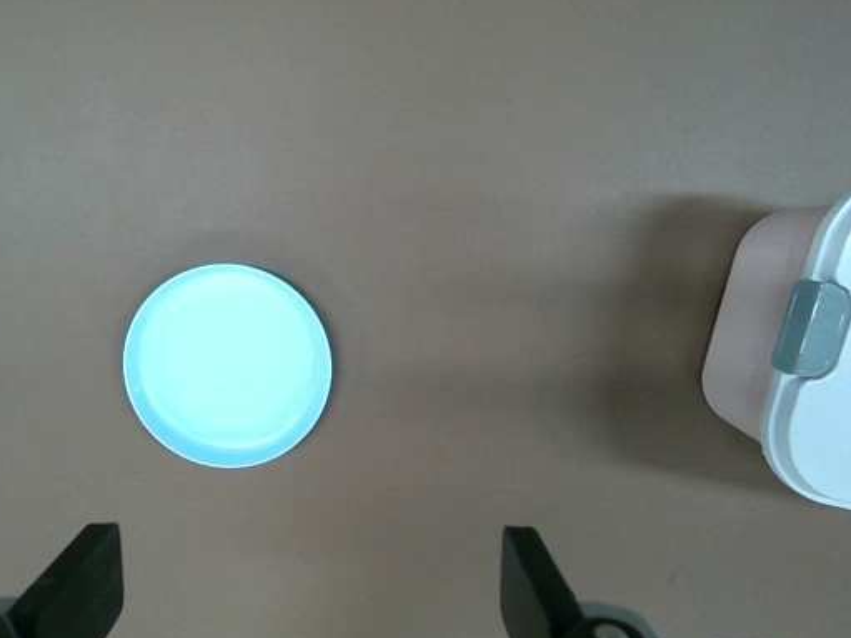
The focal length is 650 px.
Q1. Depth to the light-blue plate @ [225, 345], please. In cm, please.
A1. Somewhere near 58.8 cm.

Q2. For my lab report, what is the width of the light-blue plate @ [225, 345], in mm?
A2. About 186 mm.

